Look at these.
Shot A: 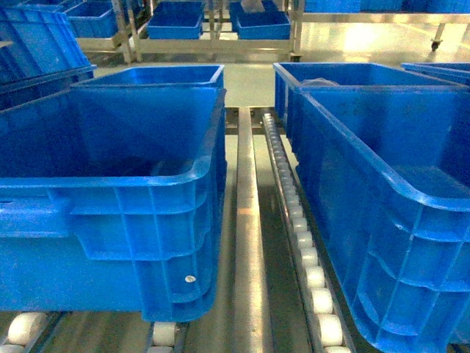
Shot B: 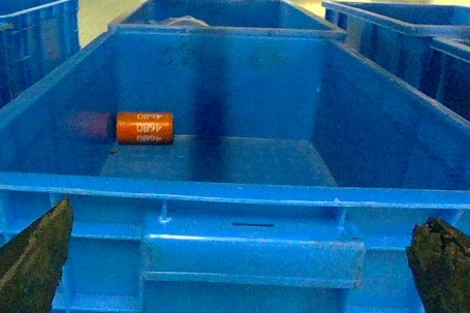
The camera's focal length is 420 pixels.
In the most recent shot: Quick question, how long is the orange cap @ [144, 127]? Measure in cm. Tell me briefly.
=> About 8.0 cm.
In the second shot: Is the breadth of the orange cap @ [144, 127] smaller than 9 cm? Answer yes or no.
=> yes
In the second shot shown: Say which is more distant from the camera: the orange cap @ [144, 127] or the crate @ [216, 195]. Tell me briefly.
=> The orange cap.
